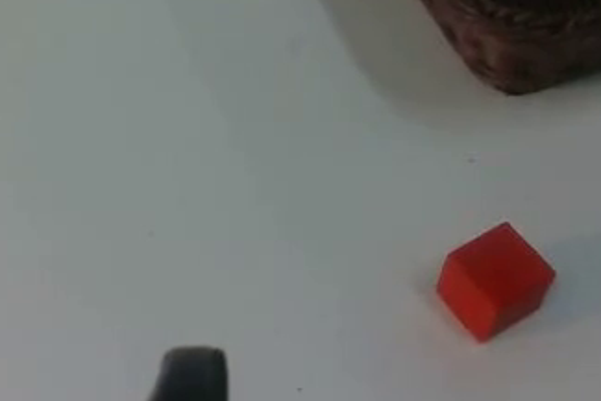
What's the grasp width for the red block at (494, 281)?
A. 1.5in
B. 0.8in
A
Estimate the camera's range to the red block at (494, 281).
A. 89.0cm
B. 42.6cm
B
